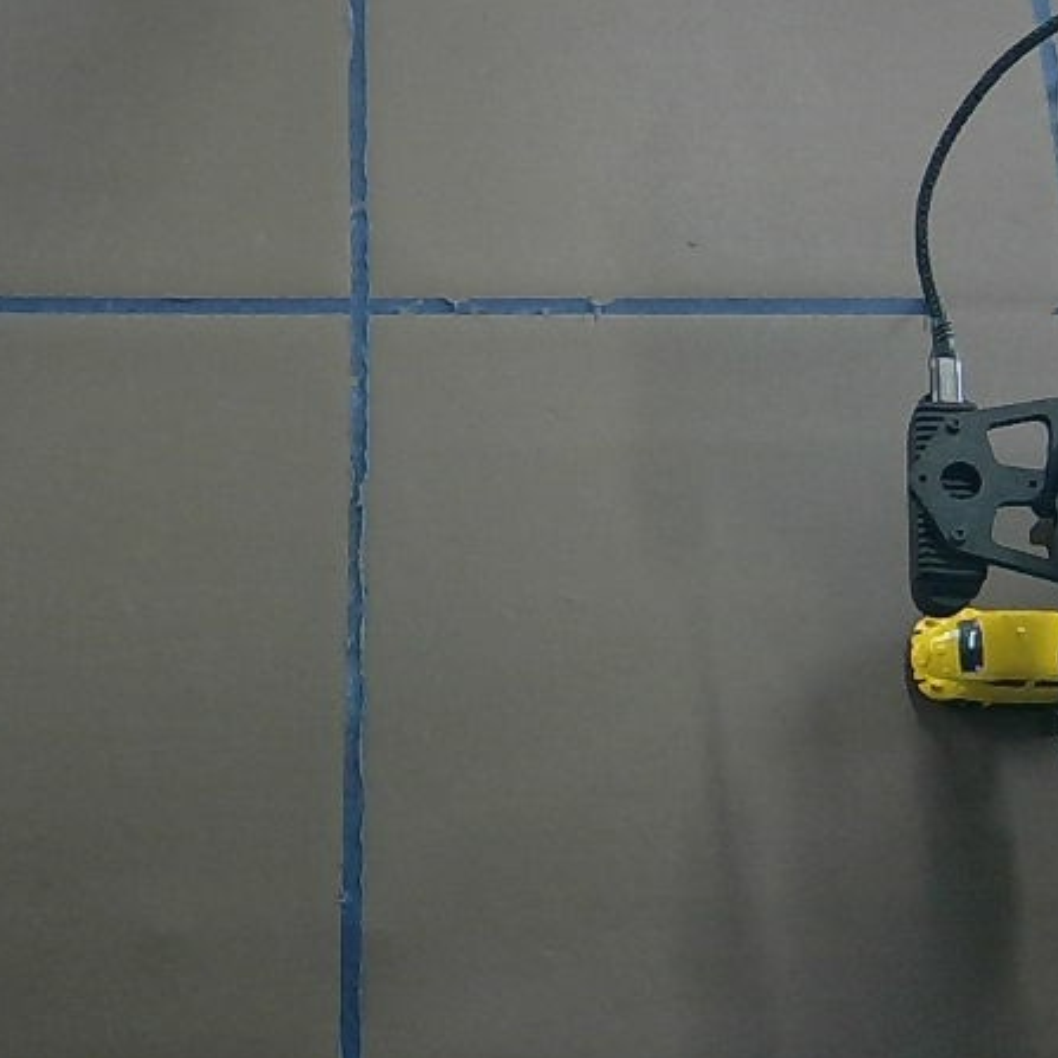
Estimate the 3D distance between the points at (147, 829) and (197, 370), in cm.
24.6
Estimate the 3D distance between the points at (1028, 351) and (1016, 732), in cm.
21.2
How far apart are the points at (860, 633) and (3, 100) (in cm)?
55.4
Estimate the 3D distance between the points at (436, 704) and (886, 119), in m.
0.43
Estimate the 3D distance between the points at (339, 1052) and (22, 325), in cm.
41.2
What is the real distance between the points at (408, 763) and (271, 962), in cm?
11.5
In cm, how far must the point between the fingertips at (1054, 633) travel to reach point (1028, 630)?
1.3
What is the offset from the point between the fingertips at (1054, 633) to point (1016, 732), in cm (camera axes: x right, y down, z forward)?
0.2, 5.3, 5.1
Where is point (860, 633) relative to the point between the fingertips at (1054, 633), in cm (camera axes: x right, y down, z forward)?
-7.2, 0.5, 6.6
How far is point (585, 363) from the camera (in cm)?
89.0
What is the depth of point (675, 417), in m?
0.88
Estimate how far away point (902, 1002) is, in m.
0.77
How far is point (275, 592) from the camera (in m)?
0.84
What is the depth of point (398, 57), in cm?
95.4
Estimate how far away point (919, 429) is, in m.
0.64
